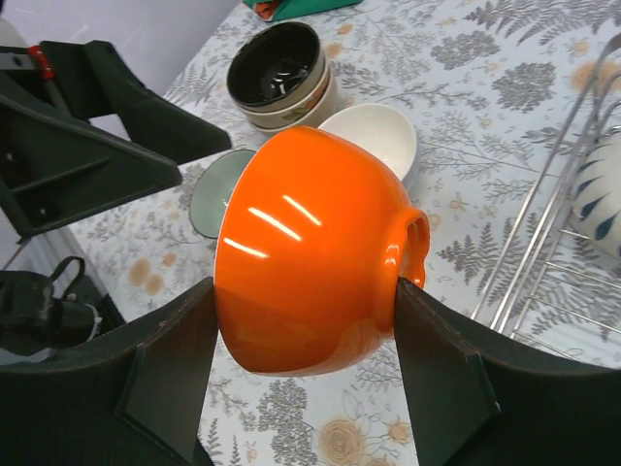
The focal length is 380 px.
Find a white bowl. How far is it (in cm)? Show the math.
Position in the image: (598, 186)
Endpoints: (596, 146), (596, 245)
Span in the image = 245 - 146 = 99 px
Actual span ≈ 7.1 cm
Distance = focal length * actual span / span in the image = 380 * 7.1 / 99 = 27.3 cm
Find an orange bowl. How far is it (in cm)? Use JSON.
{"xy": [322, 230], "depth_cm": 12.8}
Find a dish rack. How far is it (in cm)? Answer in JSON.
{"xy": [555, 286], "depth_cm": 30.5}
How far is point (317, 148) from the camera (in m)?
0.146
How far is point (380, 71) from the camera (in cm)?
47.6
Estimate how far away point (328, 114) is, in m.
0.431
